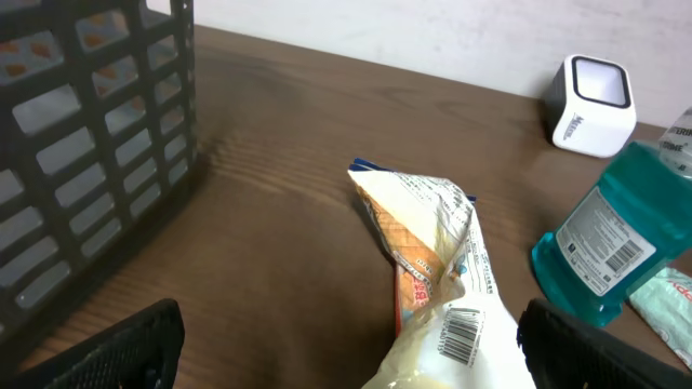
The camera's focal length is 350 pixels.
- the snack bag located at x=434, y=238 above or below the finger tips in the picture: Above.
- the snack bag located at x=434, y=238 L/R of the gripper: Right.
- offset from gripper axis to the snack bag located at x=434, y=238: 5.7 centimetres to the right and 5.7 centimetres down.
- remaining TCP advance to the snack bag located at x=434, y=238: 12.8 centimetres.
